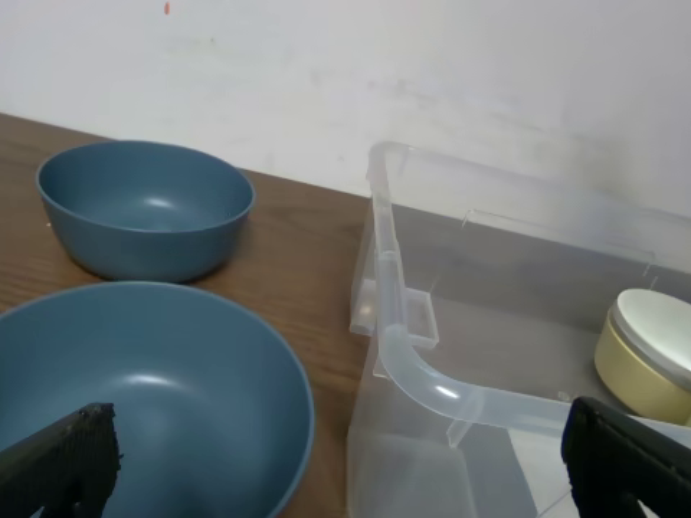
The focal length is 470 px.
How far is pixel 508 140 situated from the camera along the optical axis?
0.582m

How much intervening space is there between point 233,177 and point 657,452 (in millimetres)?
406

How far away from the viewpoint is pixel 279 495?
0.200m

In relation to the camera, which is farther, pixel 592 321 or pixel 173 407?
pixel 592 321

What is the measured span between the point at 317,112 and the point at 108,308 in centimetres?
37.9

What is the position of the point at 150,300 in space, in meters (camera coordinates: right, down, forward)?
(-0.116, 0.024, 0.274)

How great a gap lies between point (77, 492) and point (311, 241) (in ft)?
1.369

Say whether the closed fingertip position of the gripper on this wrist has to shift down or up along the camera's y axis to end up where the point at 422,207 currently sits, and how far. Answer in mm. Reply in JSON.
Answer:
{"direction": "up", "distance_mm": 78}

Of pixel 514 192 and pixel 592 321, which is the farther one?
pixel 592 321

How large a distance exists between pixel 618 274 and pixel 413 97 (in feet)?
0.961

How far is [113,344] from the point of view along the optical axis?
10.72 inches

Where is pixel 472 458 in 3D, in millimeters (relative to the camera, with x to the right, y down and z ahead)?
(49, 78, 182)

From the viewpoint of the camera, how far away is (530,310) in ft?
1.507

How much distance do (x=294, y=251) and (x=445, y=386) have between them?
1.050 feet

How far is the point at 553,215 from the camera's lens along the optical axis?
1.338 ft

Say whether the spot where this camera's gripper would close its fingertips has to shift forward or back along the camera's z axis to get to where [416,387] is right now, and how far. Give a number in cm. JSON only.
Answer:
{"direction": "forward", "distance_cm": 6.7}

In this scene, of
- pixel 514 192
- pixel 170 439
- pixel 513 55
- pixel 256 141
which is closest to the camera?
pixel 170 439

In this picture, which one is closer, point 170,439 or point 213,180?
point 170,439

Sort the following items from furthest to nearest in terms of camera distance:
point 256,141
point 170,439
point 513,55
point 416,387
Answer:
point 256,141 → point 513,55 → point 170,439 → point 416,387

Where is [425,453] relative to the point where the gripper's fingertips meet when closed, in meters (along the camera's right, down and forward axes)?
(0.035, 0.043, 0.091)

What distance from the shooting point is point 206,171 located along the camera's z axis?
0.450 meters

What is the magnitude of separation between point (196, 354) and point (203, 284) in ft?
0.371

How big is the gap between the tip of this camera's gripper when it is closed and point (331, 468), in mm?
199

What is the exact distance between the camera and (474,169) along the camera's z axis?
388 mm

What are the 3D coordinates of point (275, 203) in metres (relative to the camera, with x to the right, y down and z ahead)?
(-0.082, -0.064, 0.542)

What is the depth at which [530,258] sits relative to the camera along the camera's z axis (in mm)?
430

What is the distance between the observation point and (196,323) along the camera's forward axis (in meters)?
0.280
